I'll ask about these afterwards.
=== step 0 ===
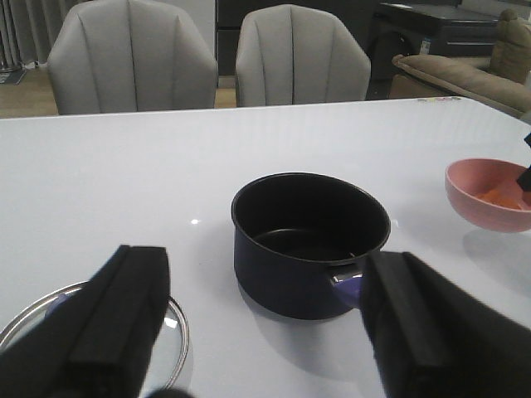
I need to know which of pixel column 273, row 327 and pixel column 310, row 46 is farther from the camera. pixel column 310, row 46
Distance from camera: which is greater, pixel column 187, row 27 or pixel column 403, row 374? pixel column 187, row 27
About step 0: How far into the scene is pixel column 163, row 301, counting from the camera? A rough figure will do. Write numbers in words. ten centimetres
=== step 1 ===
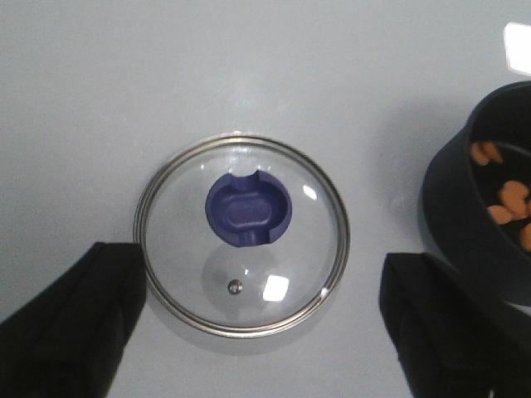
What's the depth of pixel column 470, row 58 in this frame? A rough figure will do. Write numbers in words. forty-three centimetres
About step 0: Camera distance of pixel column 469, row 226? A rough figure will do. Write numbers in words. fifty-eight centimetres
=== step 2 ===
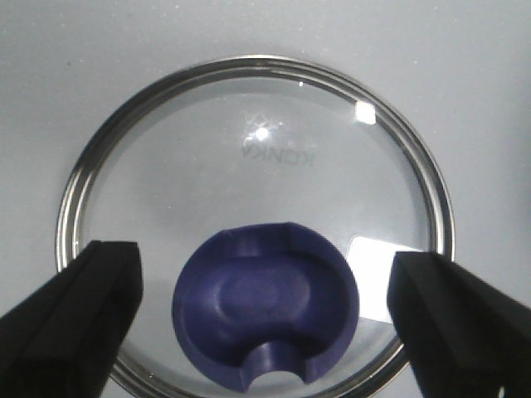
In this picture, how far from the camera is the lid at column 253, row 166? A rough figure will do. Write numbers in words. eighteen centimetres
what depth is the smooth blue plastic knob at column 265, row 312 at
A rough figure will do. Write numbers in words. fourteen centimetres
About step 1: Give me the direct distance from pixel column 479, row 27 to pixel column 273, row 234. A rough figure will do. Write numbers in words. thirty-six centimetres
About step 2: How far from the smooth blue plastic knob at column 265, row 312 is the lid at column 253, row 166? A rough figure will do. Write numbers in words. seven centimetres
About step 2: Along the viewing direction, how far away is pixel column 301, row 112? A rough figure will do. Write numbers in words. eighteen centimetres
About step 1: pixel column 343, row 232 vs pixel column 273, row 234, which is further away pixel column 343, row 232
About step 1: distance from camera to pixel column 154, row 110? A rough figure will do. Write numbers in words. thirty-seven centimetres
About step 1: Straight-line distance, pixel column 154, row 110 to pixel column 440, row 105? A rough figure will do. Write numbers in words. twenty-eight centimetres
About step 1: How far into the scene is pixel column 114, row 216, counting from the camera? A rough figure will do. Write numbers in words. thirty-three centimetres
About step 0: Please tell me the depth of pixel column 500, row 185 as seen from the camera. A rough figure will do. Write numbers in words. fifty-five centimetres
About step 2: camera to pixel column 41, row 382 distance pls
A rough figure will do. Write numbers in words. seven centimetres
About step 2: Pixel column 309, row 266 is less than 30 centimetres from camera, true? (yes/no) yes
